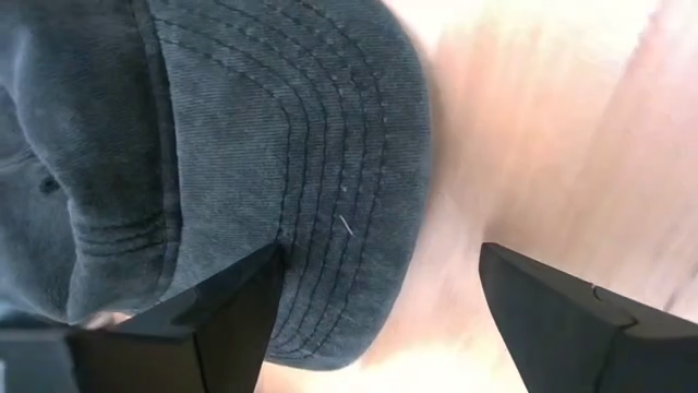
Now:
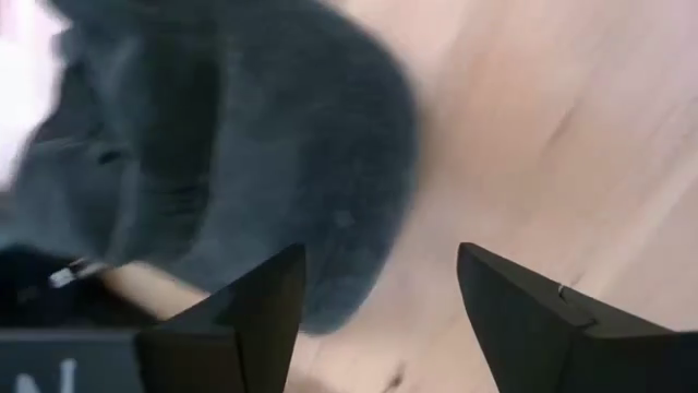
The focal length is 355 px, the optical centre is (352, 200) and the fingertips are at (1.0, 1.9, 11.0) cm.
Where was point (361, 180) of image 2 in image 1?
[364, 175]
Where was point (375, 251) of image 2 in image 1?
[391, 259]
